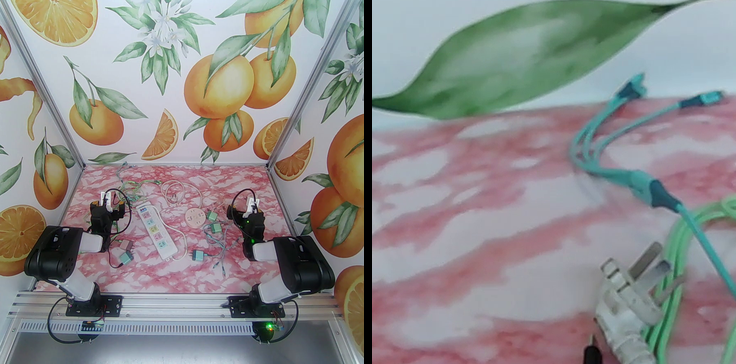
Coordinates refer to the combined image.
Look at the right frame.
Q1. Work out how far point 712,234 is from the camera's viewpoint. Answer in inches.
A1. 10.6 inches

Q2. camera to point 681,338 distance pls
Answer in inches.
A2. 8.7 inches

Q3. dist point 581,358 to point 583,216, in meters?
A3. 0.095 meters

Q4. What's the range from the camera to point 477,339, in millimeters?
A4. 241 millimeters

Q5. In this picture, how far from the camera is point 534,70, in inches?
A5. 17.3 inches

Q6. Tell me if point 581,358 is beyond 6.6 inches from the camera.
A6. yes

